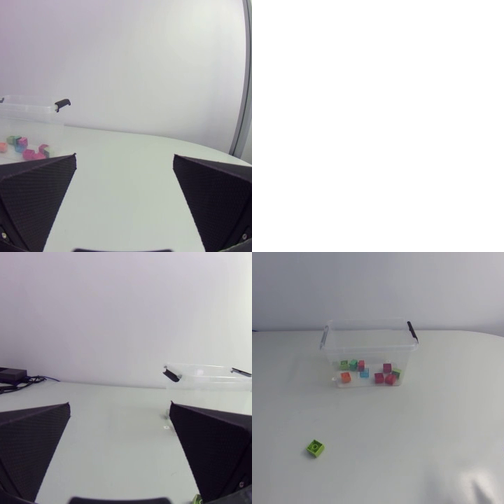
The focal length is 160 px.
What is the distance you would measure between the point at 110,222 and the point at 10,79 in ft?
3.011

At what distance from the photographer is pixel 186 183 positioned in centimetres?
8.5

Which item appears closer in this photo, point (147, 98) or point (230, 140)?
point (147, 98)

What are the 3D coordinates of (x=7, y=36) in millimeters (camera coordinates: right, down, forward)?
(-712, -527, 642)

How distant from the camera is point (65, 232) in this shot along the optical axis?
0.219 metres

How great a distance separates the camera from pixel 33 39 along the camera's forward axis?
66.4cm

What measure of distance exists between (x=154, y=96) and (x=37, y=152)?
59.4 centimetres

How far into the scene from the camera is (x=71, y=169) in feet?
0.313

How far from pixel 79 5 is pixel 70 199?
0.846 metres

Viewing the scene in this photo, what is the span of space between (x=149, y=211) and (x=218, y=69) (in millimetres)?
800

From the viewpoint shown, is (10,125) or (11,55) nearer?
(10,125)

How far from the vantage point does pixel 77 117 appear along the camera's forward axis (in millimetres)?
801

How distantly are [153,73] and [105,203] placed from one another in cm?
63.0

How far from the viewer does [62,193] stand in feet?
0.271

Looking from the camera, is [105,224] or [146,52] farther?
[146,52]

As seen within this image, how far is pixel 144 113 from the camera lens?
31.61 inches

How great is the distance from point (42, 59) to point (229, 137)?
1.182 metres

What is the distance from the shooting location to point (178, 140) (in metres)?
0.769

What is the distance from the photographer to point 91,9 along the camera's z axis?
633 mm

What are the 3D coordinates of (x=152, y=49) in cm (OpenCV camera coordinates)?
(13.2, -37.3, 70.6)

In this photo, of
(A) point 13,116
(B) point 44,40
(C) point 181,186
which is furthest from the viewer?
(B) point 44,40

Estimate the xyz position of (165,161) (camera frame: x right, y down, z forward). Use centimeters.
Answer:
(13.7, 12.4, 53.6)

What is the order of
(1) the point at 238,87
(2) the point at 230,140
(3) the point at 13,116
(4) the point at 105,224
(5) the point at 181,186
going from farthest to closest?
(2) the point at 230,140
(1) the point at 238,87
(3) the point at 13,116
(4) the point at 105,224
(5) the point at 181,186
